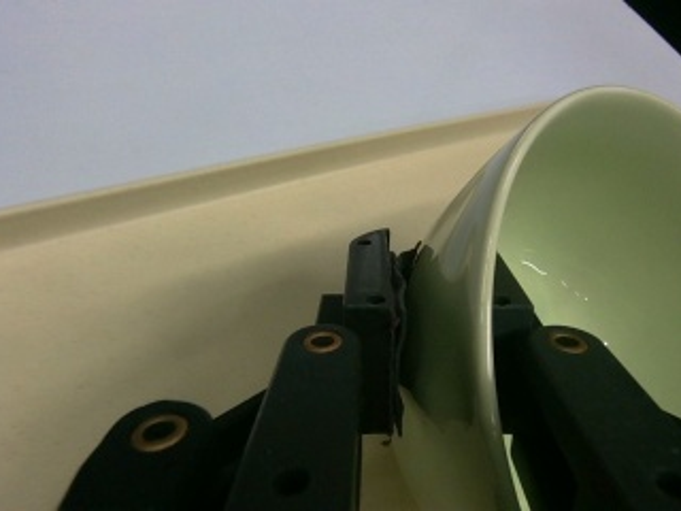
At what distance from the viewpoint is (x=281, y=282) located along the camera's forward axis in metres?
0.167

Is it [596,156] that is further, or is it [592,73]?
[592,73]

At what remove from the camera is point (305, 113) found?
0.722 ft

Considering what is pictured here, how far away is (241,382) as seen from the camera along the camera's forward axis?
14.5 centimetres

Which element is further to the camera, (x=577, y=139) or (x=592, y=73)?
(x=592, y=73)

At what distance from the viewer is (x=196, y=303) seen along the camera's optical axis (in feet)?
0.504

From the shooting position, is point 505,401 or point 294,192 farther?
point 294,192

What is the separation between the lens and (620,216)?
0.164m

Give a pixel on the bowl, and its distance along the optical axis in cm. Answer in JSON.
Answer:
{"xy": [626, 245], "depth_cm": 16.8}

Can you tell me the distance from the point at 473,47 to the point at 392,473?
27.2cm

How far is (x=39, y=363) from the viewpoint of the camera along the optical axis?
13.3cm

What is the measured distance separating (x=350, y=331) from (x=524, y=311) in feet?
0.100

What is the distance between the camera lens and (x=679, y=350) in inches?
6.36

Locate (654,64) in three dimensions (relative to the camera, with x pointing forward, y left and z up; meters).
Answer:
(0.389, -0.280, 0.170)

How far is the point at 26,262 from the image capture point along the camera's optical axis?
0.474 ft

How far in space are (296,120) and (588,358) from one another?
7.04 inches

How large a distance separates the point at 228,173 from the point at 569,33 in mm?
336

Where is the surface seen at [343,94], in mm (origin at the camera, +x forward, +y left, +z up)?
(236, -2, 82)
